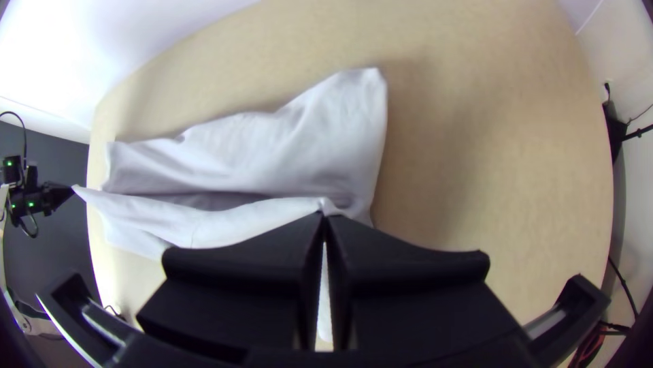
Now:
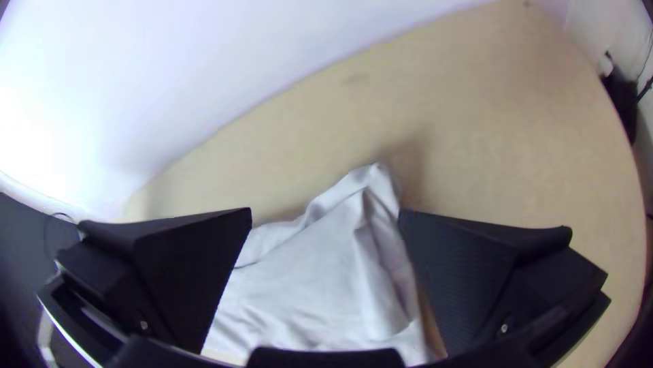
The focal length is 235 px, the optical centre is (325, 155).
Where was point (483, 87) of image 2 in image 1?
[484, 35]
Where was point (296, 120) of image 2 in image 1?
[297, 20]
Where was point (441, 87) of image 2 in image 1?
[446, 23]
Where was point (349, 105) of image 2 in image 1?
[354, 16]
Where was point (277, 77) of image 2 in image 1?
out of view
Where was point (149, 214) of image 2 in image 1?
[127, 109]
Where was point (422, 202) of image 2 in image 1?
[407, 112]
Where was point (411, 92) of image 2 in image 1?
[416, 18]
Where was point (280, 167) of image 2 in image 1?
[271, 59]
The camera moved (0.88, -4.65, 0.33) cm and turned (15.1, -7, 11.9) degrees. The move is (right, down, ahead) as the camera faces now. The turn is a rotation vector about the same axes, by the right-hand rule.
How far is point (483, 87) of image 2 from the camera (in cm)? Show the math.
Match in image 1: (484, 35)
Lens distortion: too large to triangulate
Depth by eye ≈ 19.8 cm
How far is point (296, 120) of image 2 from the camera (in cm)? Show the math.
Match in image 1: (297, 20)
Lens distortion: too large to triangulate
Depth by eye ≈ 30.5 cm
